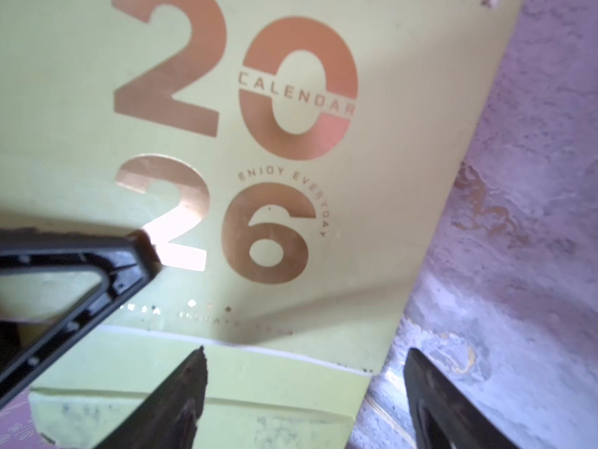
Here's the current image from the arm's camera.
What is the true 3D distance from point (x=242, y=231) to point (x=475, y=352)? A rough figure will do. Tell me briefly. From point (x=242, y=231) to point (x=475, y=352) it is 12 centimeters.
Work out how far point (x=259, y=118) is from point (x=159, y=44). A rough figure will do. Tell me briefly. The actual distance between point (x=259, y=118) and point (x=159, y=44) is close to 3 centimeters.
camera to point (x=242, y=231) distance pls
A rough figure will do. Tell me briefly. The estimated depth of point (x=242, y=231) from the camera is 9 centimeters.
